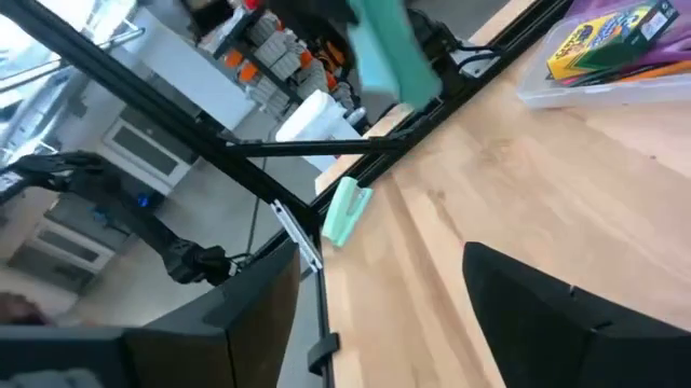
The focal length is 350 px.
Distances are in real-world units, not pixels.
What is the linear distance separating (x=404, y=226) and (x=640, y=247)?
278mm

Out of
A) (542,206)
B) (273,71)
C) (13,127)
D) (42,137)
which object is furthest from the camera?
(42,137)

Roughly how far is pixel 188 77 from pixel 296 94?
3216 millimetres

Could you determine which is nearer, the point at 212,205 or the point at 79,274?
the point at 212,205

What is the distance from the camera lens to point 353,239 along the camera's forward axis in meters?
0.587

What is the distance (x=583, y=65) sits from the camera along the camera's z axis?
1.315ft

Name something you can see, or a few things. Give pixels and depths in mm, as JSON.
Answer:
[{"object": "crayon box", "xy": [605, 39], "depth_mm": 383}]

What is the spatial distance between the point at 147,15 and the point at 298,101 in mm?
3482

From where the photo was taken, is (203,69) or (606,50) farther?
(203,69)

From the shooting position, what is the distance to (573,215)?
343 millimetres

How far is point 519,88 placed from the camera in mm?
460

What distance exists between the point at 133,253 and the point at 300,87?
4.108 metres

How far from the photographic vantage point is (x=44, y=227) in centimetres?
467.6

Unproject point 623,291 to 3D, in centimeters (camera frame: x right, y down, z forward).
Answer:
(22.2, 7.7, 27.7)

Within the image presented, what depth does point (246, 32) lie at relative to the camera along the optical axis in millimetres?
2500

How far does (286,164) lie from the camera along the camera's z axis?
355.6cm

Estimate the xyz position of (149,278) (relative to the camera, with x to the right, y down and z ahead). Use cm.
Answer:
(-240.0, 100.4, 421.5)

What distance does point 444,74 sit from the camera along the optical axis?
0.572 meters
